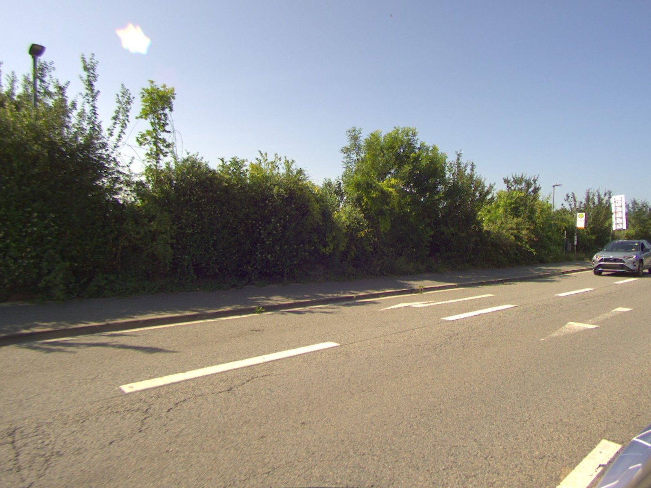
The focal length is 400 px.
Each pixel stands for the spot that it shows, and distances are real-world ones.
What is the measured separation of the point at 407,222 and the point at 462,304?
7.49 meters

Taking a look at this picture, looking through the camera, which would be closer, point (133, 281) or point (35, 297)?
point (35, 297)

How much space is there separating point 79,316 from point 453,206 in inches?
621

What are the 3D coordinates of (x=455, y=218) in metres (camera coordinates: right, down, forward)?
(6.06, -1.16, 18.84)

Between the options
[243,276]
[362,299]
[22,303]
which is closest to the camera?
[22,303]

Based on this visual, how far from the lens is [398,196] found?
49.9 ft

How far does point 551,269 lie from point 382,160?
36.1 feet

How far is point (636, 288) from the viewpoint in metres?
13.6

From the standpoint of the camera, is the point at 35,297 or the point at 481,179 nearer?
the point at 35,297

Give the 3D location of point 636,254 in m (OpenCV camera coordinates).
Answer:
(13.97, 0.45, 18.28)

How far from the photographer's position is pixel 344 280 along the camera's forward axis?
43.3 feet

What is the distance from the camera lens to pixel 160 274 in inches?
406

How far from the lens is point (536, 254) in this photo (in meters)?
24.4

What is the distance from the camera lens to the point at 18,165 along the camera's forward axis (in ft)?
26.4

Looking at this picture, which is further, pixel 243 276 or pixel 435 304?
pixel 243 276

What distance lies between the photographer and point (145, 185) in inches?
392

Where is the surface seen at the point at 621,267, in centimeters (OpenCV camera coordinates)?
(1355, 105, 1865)

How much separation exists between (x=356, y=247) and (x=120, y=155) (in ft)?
26.9

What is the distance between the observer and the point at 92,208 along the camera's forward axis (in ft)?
29.9

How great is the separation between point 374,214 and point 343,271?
2.46 metres

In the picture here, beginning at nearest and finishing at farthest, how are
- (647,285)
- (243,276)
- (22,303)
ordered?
(22,303) < (243,276) < (647,285)

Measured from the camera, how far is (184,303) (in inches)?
344

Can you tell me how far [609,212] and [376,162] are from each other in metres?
28.8
